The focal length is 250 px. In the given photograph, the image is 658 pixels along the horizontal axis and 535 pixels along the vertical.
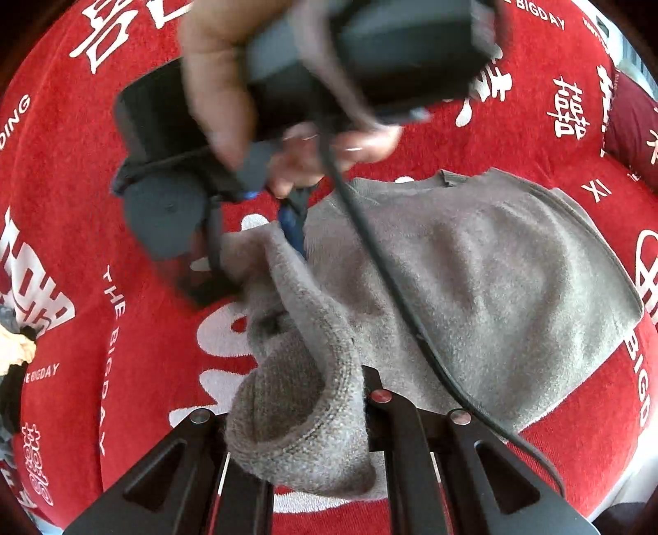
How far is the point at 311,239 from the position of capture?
0.261m

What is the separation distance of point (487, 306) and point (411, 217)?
11.7cm

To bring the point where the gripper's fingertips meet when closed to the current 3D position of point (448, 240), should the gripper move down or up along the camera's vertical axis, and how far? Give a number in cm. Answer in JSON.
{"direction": "up", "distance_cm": 6.9}

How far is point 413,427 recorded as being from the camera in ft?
0.214

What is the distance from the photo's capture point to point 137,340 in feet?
0.808

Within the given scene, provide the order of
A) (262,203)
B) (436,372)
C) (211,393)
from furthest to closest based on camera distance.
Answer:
(262,203) > (211,393) > (436,372)

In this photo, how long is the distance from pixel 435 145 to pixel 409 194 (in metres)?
0.091

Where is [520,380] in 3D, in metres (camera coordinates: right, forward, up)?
(0.140, 0.138, -0.074)

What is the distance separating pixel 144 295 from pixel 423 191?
40.4cm

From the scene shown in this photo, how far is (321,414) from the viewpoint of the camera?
68 mm

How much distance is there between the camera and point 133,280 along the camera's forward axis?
28.9 cm

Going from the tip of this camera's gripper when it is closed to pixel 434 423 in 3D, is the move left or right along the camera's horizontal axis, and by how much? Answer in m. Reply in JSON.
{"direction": "right", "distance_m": 0.036}

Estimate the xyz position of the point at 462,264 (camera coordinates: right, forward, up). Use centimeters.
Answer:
(10.5, 18.3, 1.2)

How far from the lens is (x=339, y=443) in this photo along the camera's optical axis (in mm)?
65

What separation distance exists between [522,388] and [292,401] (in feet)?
0.547

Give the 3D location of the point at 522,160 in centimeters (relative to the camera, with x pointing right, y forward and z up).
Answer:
(33.8, 31.4, 21.2)

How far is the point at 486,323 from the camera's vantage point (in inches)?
6.10

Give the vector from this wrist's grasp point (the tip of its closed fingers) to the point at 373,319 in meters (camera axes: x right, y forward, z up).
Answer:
(0.026, 0.022, 0.011)

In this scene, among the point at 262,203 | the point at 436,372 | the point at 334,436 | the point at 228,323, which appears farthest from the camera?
the point at 262,203

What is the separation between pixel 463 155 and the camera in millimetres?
299

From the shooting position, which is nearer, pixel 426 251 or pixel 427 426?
pixel 427 426

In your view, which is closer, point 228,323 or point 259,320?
point 259,320

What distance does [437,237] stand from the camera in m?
0.208

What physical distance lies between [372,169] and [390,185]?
0.100 ft

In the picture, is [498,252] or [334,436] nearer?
[334,436]

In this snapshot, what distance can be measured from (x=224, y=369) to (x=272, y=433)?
0.150 metres

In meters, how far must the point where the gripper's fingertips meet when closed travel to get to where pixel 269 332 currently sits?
0.040
